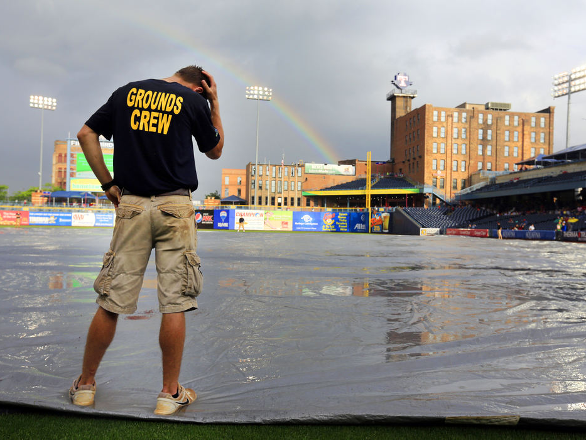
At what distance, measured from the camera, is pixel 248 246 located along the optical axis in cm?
1676

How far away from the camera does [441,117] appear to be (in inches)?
2541

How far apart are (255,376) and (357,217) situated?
48.7m

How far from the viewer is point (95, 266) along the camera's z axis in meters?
8.59

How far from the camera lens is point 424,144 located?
6405cm

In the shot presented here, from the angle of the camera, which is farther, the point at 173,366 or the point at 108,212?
the point at 108,212

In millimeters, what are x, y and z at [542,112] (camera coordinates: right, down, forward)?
(38925, -16679, 67208)

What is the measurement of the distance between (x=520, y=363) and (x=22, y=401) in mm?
3006

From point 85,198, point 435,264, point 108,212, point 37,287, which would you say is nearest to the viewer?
point 37,287

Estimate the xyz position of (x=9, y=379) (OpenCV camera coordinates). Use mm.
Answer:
(-1646, 927, 2579)

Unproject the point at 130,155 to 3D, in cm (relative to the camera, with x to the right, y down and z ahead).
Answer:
(-90, -36, 244)

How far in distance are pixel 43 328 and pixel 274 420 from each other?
264 cm

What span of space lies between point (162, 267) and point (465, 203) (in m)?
59.4

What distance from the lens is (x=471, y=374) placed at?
108 inches

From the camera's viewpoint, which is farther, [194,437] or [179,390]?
[179,390]

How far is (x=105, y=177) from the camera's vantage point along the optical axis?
2597 mm

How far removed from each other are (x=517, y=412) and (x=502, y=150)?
71.3 m

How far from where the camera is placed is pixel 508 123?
65916 mm

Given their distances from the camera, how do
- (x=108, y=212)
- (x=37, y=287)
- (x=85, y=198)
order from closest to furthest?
(x=37, y=287), (x=108, y=212), (x=85, y=198)

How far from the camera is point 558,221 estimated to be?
1347 inches

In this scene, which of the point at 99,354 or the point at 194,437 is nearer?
the point at 194,437

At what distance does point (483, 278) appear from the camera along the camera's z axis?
24.8 feet

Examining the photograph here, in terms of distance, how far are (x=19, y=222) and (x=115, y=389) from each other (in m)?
49.2
